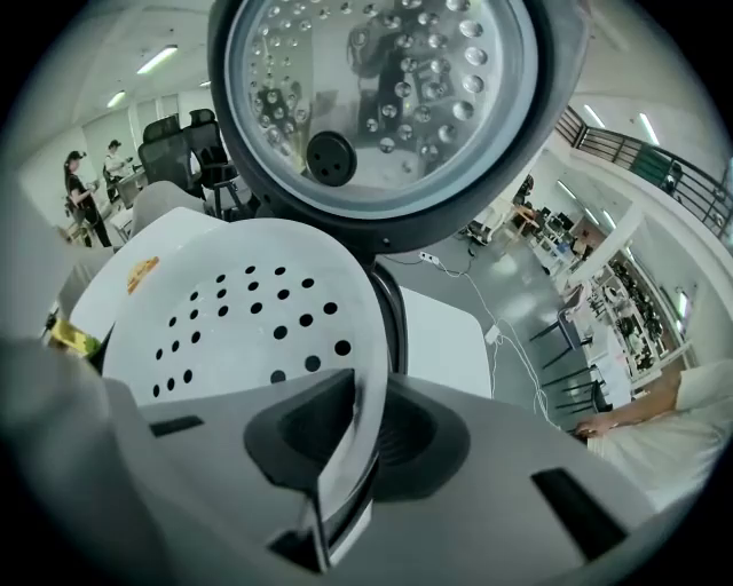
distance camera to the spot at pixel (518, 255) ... 273.0 centimeters
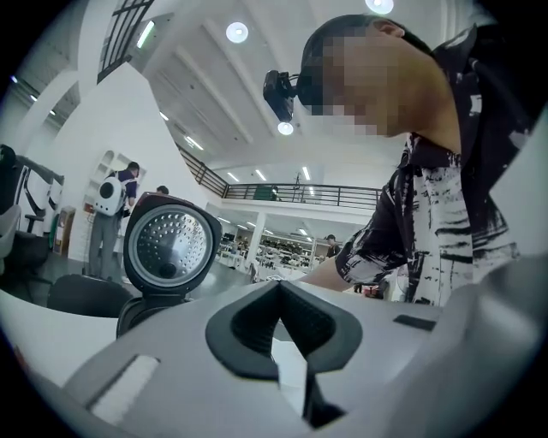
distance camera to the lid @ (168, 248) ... 29.2 centimeters
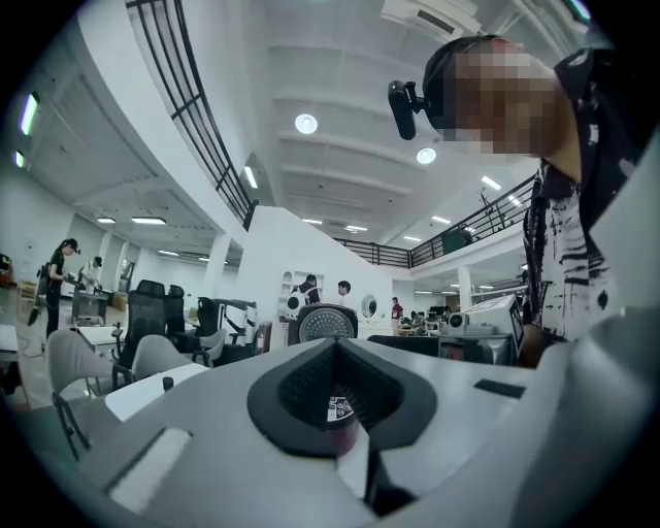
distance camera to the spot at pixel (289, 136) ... 440.5 centimeters
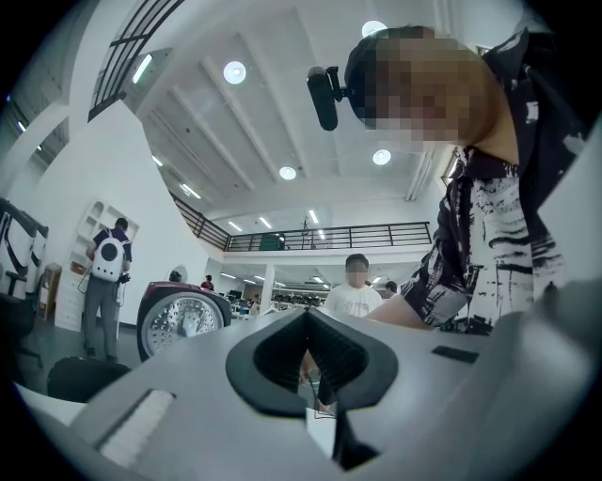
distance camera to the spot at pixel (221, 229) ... 572.8 centimeters
